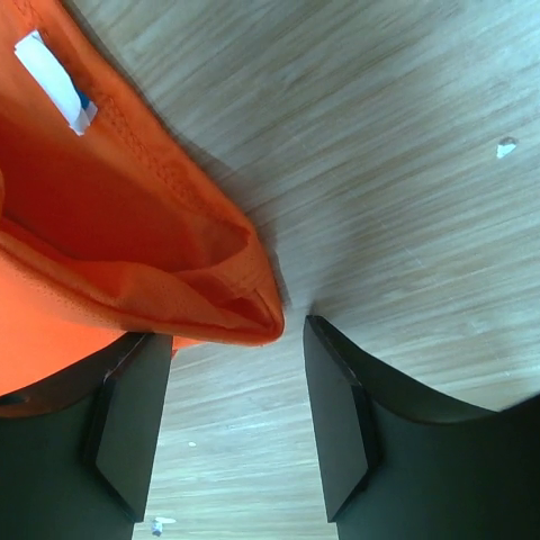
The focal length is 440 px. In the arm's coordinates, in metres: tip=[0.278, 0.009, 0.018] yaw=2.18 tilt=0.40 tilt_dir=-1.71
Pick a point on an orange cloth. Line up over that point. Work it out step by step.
Orange cloth: pixel (113, 207)
Spot straight below the gripper: (235, 322)
Error right in the image: about -0.042 m
Error up in the image: about 0.036 m
Image right, in the arm's axes = (cos(yaw), sin(yaw)) = (cos(2.18), sin(2.18)) = (-0.572, 0.820)
Image up, in the arm's axes = (-sin(yaw), cos(yaw)) = (-0.820, -0.572)
Move = error right * image right + error up * image up = -0.042 * (-0.572, 0.820) + 0.036 * (-0.820, -0.572) = (-0.005, -0.055) m
Target = tip + move = (0.278, 0.009) + (-0.005, -0.055) = (0.273, -0.046) m
Distance to move = sqrt((-0.005)^2 + (-0.055)^2) = 0.055 m
Lined up to begin with (within 0.02 m)? 0.055 >= 0.02, so no
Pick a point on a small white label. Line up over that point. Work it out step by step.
Small white label: pixel (33, 53)
Spot straight below the gripper: (235, 322)
Error right in the image: about -0.055 m
Error up in the image: about 0.081 m
Image right, in the arm's axes = (cos(yaw), sin(yaw)) = (cos(2.18), sin(2.18)) = (-0.572, 0.820)
Image up, in the arm's axes = (-sin(yaw), cos(yaw)) = (-0.820, -0.572)
Move = error right * image right + error up * image up = -0.055 * (-0.572, 0.820) + 0.081 * (-0.820, -0.572) = (-0.035, -0.091) m
Target = tip + move = (0.278, 0.009) + (-0.035, -0.091) = (0.243, -0.082) m
Distance to move = sqrt((-0.035)^2 + (-0.091)^2) = 0.097 m
Lined up to begin with (within 0.02 m)? 0.097 >= 0.02, so no
